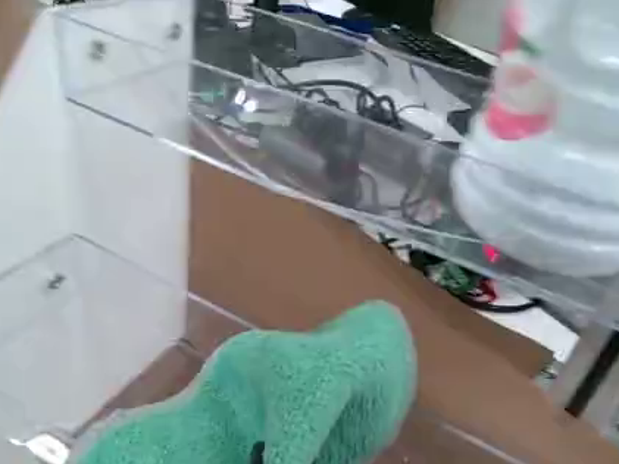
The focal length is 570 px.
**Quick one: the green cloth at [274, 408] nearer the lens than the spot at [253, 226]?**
Yes

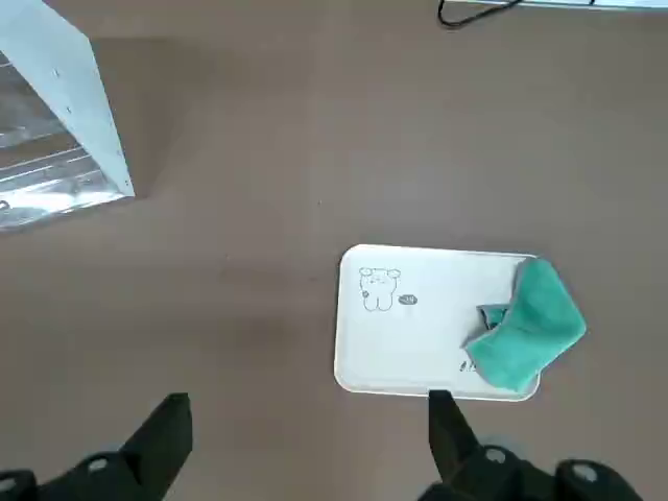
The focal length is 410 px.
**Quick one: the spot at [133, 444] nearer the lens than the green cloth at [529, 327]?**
Yes

